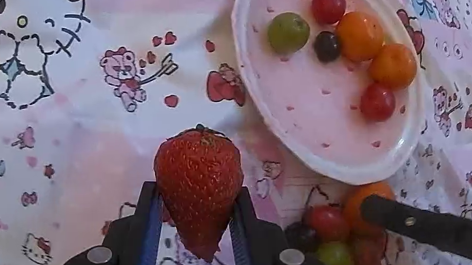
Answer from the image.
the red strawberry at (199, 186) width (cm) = 3
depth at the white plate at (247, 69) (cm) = 20
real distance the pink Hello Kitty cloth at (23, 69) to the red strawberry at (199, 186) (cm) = 14
